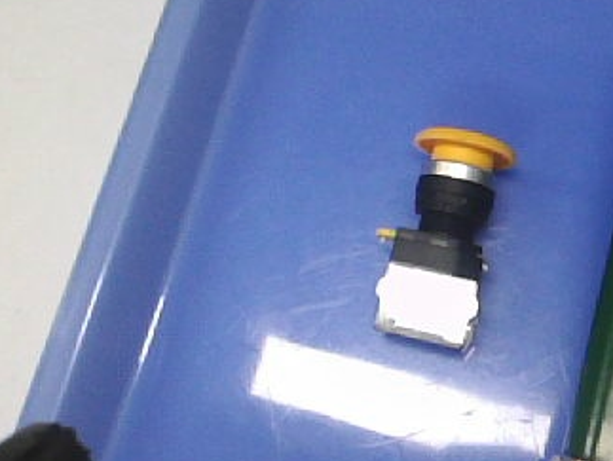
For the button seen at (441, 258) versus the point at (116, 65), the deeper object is the point at (116, 65).
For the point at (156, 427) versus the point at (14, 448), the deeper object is the point at (156, 427).
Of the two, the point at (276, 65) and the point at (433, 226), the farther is the point at (276, 65).
